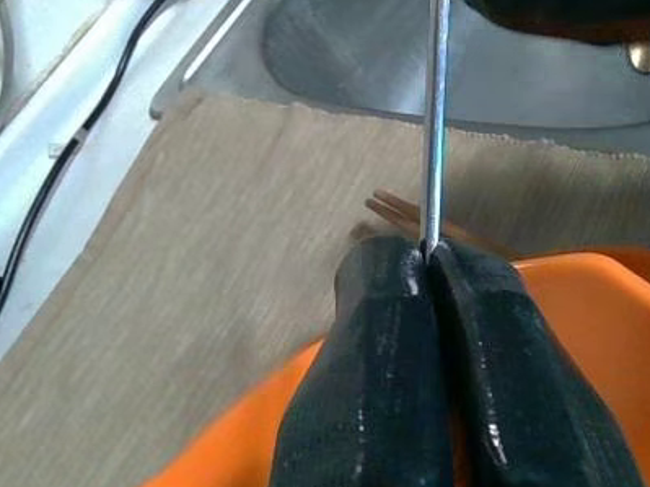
range to the rod seen at <439, 31>:
12.7 cm.
depth gap pixel <372, 92> vs pixel <274, 274>:
22.0 cm.
sensor-to-pixel <523, 225> distance:
25.0 cm.
straight-line distance pixel <523, 225> to the rod seen at <439, 31>:
13.9 cm.
pixel <543, 254> distance from lens:
23.9 cm.
pixel <469, 127> z-depth:
29.5 cm.
depth to pixel <295, 56>:
45.3 cm.
